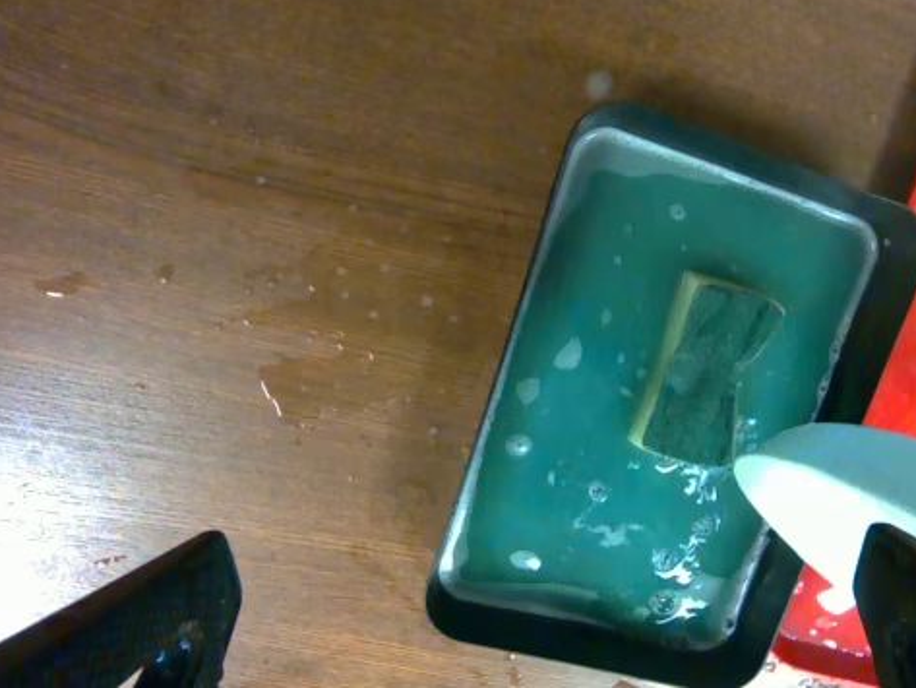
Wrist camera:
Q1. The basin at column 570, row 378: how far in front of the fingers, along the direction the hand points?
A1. Approximately 8.6 inches.

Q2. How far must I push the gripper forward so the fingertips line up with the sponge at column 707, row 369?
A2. I'd say 8.5 inches.

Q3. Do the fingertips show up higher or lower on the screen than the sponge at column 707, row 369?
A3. The fingertips are lower in the image.

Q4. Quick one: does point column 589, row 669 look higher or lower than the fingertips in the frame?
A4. In the frame, point column 589, row 669 appears lower than the fingertips.

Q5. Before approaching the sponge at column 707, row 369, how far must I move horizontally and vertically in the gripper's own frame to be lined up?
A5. Shift 3.1 inches to the right and 3.3 inches down.

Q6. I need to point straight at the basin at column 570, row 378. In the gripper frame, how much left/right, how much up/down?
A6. The sideways and vertical offset from the gripper's axis to the basin at column 570, row 378 is 0.3 inches to the right and 3.6 inches down.

